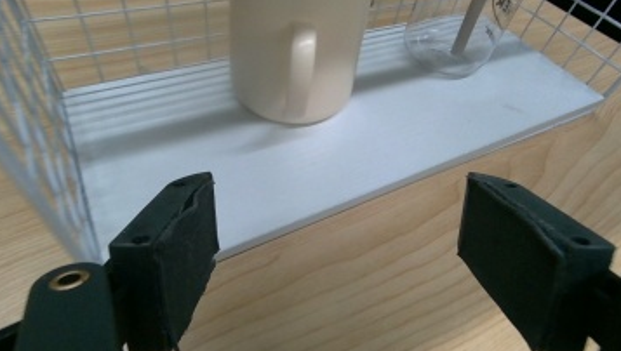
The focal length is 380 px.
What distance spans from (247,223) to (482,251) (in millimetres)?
130

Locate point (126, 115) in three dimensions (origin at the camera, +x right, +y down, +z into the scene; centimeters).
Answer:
(-11.6, -3.8, 23.5)

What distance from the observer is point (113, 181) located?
203 mm

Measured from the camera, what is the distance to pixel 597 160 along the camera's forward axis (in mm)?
295

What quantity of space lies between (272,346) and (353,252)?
68 mm

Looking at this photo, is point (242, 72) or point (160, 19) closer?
point (242, 72)

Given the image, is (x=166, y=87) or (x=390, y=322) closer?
(x=390, y=322)

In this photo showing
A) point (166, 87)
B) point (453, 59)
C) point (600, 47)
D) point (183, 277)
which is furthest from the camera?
point (600, 47)

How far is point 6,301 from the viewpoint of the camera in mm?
172

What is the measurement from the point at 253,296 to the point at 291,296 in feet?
0.06

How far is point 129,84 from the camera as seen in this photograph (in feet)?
0.83

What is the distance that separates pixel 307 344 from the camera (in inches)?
7.08

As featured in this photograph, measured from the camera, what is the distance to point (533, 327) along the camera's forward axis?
7.5cm

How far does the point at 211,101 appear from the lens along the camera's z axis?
25.3cm

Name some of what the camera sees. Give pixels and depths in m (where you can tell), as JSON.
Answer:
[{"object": "clear glass vessel", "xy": [463, 37]}, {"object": "cream mug", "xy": [301, 40], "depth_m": 0.179}]

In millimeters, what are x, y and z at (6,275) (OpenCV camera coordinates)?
(-149, 49, 179)

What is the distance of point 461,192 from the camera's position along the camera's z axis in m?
0.26

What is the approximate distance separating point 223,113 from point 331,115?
71 mm
